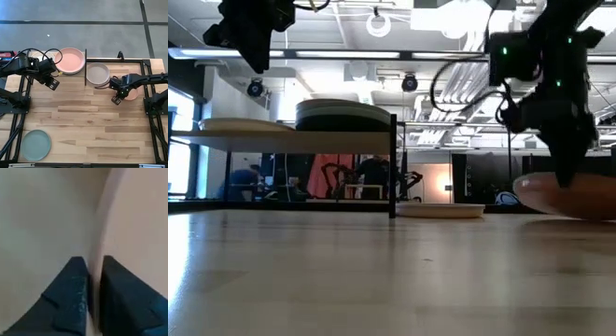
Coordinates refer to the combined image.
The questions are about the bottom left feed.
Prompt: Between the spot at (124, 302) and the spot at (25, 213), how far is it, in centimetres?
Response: Close to 9.8 centimetres.

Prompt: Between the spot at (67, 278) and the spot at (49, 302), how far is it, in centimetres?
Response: Close to 1.5 centimetres.

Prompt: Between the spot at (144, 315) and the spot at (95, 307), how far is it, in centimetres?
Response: Close to 3.0 centimetres.

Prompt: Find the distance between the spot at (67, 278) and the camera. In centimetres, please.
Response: The depth is 8.6 centimetres.

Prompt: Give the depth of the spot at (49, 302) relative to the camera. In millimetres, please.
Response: It's about 73 millimetres away.

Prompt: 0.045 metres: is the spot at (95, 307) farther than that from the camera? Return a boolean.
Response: True

